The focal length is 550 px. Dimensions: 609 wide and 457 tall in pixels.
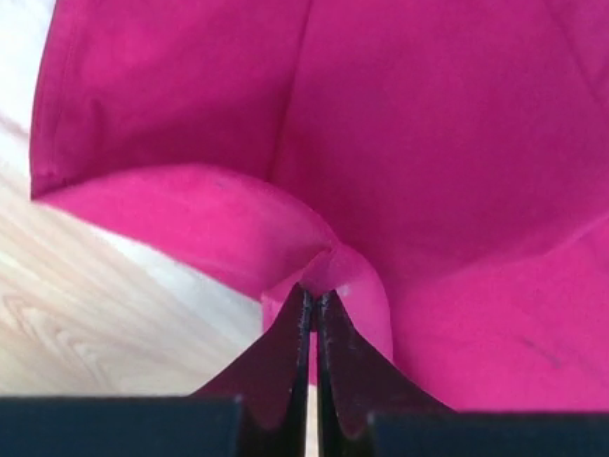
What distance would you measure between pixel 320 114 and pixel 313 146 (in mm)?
15

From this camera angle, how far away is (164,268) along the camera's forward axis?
0.912 feet

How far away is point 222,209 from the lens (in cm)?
23.3

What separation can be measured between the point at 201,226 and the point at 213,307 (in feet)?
0.209

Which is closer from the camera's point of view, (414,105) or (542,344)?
(414,105)

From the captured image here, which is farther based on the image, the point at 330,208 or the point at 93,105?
the point at 330,208

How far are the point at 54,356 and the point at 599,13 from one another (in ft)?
1.040

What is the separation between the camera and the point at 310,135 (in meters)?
0.240

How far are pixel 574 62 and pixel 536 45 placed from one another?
0.019 m

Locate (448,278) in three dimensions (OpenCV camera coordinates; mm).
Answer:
(75, 26, 283)

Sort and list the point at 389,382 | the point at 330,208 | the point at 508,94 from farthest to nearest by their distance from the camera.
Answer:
the point at 330,208, the point at 508,94, the point at 389,382

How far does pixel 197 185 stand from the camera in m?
0.229

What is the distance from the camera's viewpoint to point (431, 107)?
0.767 feet

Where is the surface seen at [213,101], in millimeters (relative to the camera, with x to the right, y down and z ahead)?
(-38, -54, 232)

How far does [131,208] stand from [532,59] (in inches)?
7.23

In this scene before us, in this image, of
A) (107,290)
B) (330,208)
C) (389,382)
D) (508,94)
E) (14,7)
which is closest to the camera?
(389,382)

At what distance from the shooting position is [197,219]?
0.243 meters

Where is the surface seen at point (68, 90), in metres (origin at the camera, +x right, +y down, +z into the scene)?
(-0.098, -0.057, 0.227)

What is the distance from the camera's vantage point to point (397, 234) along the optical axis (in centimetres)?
26.7

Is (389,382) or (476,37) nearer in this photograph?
(389,382)

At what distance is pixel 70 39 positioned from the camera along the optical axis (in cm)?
21.7

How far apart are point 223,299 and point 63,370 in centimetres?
10.6

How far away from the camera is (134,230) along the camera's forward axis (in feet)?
0.839
